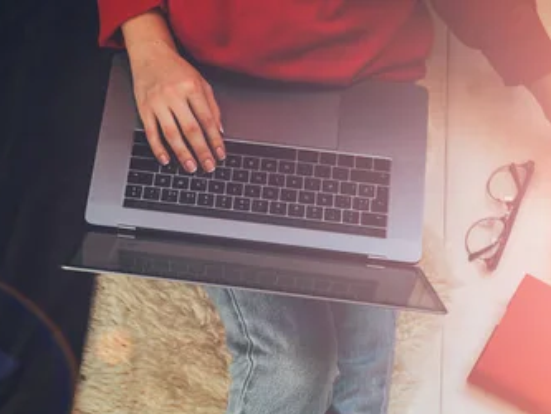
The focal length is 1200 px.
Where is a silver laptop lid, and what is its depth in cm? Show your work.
Pixel: (257, 270)
Edge pixels: (78, 250), (439, 297)
Size in the image = sqrt((439 - 78)^2 + (297 - 250)^2) = 364 px
Actual size: about 36.2 cm
Distance = focal length * actual size / size in the image = 1200 * 36.2 / 364 = 119.3 cm
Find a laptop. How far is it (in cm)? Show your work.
Pixel: (272, 196)
Edge pixels: (90, 196), (421, 196)
Size in the image = 421 - 90 = 331 px
Actual size: about 33.7 cm
Distance = focal length * actual size / size in the image = 1200 * 33.7 / 331 = 122.2 cm
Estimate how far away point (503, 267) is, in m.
1.388
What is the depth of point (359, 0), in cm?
122.4
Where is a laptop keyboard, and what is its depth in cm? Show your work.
Pixel: (267, 187)
Edge pixels: (128, 178), (386, 194)
Size in the image = sqrt((386 - 128)^2 + (194 - 178)^2) = 258 px
Actual size: about 26.4 cm
Distance = focal length * actual size / size in the image = 1200 * 26.4 / 258 = 122.8 cm
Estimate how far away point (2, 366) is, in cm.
131.0
